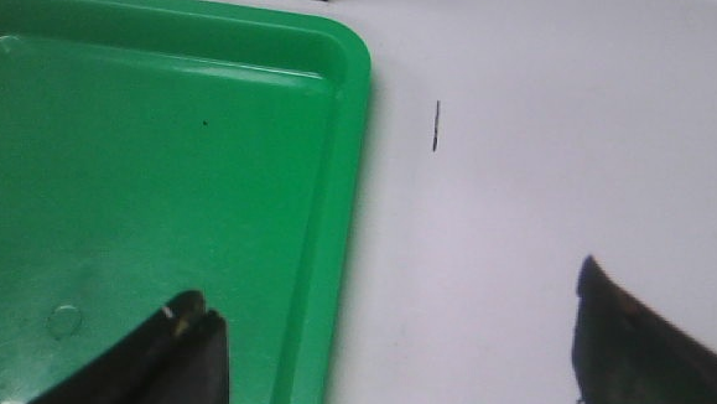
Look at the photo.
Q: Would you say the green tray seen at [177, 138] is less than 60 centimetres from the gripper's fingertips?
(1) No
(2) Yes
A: (2) Yes
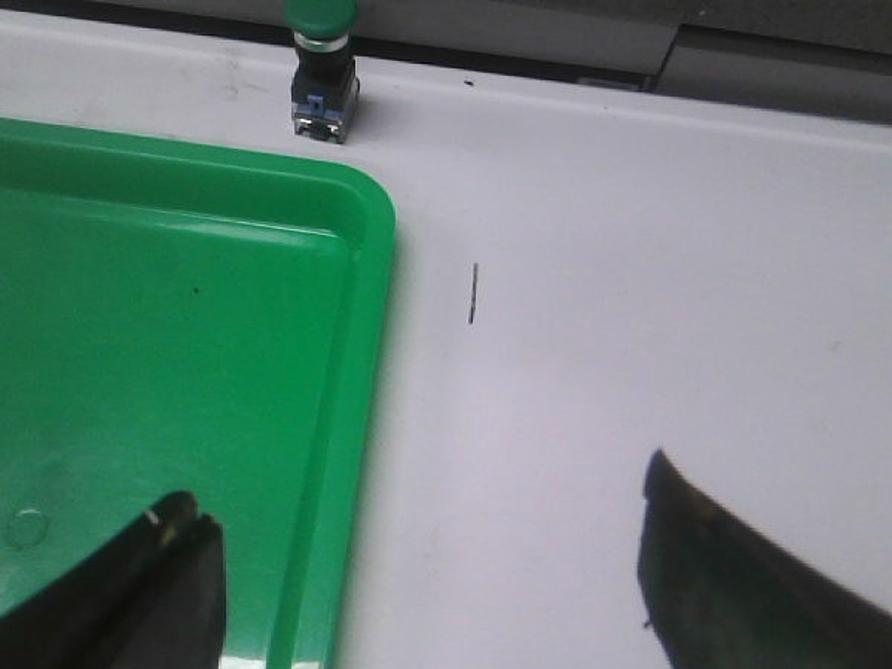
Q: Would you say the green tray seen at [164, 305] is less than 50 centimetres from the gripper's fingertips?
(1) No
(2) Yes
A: (2) Yes
